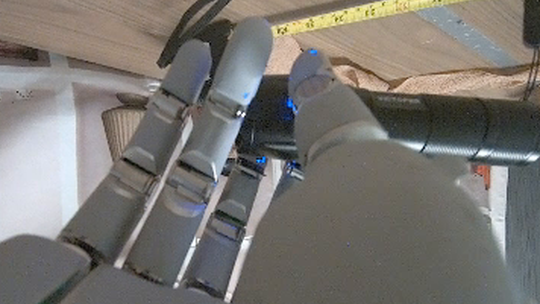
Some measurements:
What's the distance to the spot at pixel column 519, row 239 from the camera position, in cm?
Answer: That's 176.7 cm.
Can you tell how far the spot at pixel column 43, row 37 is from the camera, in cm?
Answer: The spot at pixel column 43, row 37 sits about 33.3 cm away.
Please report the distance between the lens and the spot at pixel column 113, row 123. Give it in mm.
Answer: The spot at pixel column 113, row 123 sits about 389 mm away.
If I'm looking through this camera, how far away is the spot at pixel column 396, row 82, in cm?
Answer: It's 49.9 cm away.
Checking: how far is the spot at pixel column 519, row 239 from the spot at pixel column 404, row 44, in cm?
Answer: ~179.3 cm
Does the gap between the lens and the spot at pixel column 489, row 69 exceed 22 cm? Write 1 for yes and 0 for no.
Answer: 1
